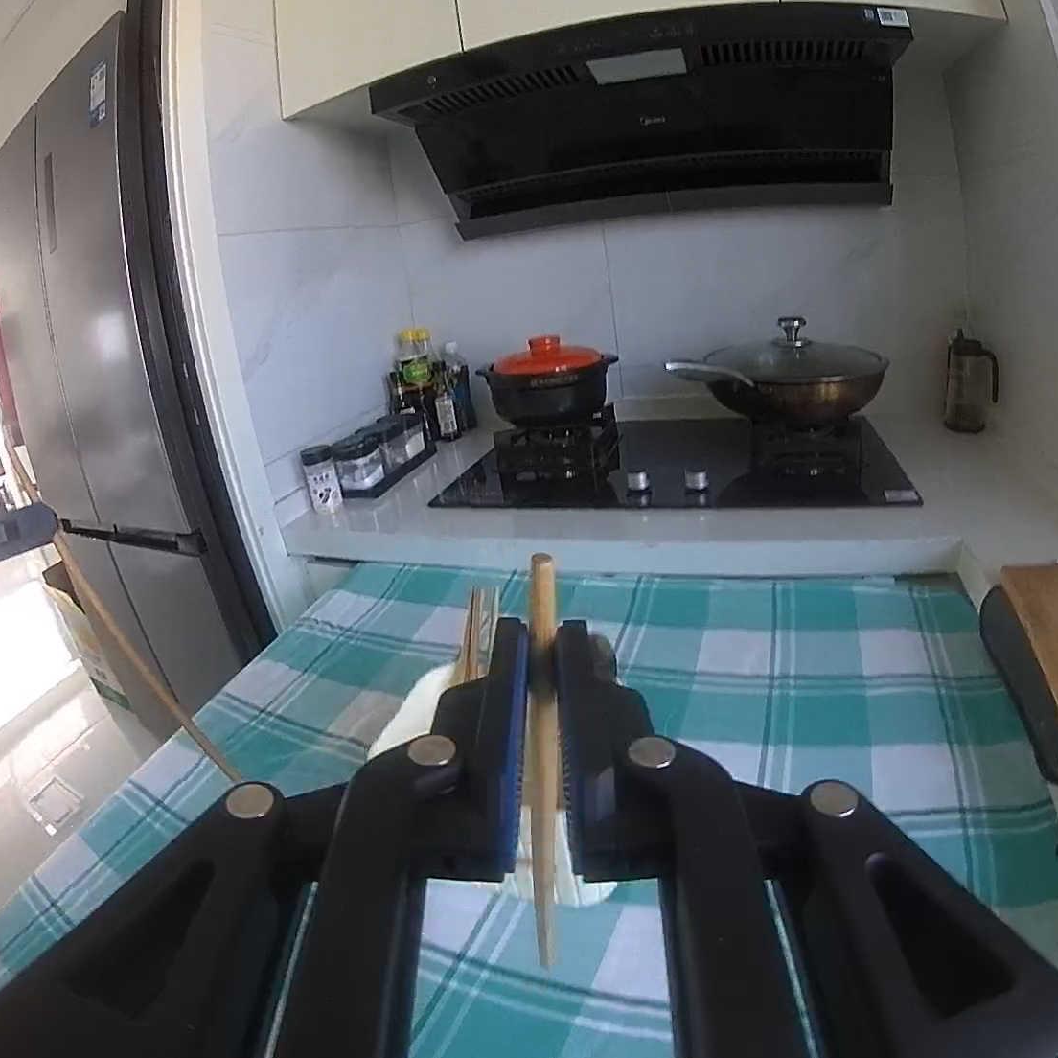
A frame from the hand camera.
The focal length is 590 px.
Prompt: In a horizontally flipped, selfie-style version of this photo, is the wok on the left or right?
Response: left

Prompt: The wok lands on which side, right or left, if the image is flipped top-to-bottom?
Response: right

